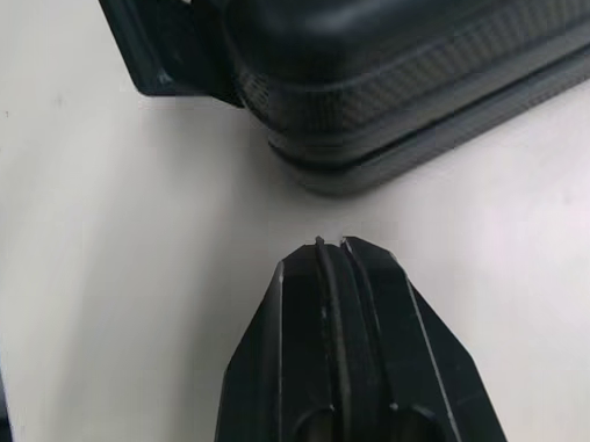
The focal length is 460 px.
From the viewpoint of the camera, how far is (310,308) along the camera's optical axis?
69 mm

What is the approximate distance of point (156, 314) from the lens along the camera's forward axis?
11.3 cm

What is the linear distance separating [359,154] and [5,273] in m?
0.102

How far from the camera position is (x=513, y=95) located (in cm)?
9.3

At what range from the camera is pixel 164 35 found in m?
0.082

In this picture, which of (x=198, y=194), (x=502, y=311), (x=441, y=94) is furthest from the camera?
(x=198, y=194)

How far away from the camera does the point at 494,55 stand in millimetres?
73

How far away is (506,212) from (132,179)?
95 mm

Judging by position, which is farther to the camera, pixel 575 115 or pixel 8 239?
pixel 8 239

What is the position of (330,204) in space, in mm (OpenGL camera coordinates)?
(8, 4, -110)

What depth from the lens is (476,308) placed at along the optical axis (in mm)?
98

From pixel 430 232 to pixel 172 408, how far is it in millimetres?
72

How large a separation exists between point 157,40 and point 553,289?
0.307ft

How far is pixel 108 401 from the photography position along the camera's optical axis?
11.1 cm

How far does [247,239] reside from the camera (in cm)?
11.3

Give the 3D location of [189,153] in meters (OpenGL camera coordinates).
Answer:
(-0.028, 0.018, -0.121)

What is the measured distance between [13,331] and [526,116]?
13.9 cm

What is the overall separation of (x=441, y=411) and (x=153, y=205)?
0.089 meters

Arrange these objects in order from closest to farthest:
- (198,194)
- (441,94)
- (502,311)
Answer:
(441,94)
(502,311)
(198,194)

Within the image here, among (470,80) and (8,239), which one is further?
(8,239)

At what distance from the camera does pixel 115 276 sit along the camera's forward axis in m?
0.118

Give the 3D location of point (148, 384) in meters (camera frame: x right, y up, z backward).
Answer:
(-0.035, -0.038, -0.109)
